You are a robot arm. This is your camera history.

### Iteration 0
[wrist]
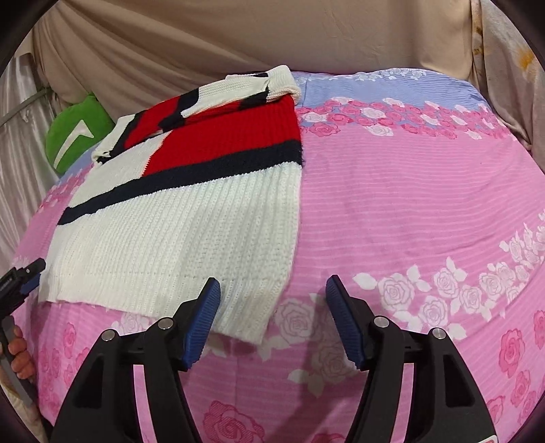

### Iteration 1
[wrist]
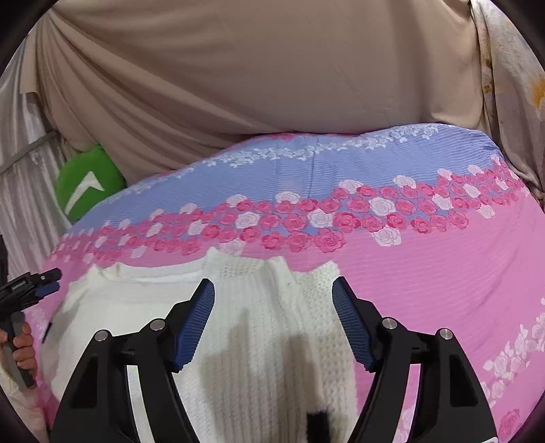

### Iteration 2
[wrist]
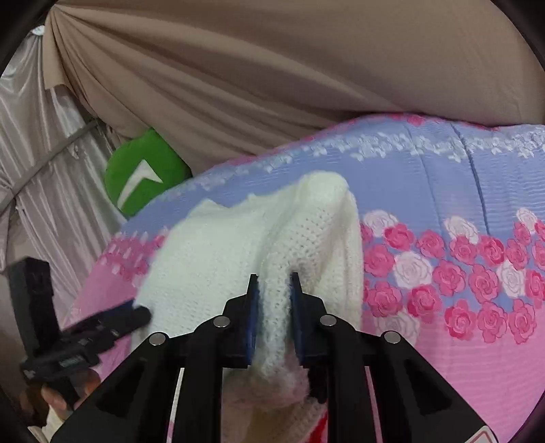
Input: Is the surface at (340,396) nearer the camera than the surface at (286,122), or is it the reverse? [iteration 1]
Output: The surface at (340,396).
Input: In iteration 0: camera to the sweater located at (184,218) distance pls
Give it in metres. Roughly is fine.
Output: 0.18m.
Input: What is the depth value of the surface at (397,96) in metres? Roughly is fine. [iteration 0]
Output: 0.28m.
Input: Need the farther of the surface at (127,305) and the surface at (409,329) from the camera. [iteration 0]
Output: The surface at (127,305).
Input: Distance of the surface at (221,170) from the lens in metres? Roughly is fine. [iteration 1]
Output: 0.44m.
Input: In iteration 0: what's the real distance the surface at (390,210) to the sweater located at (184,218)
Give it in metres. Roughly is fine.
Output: 0.17m.
